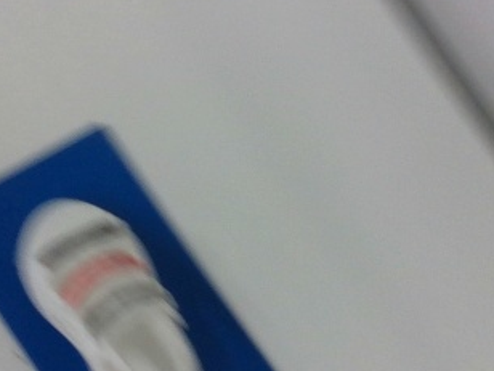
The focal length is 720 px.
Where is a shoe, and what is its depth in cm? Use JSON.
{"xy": [95, 289], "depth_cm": 34.4}
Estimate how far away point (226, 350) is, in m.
0.401
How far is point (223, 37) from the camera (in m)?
0.449
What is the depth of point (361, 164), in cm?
45.6
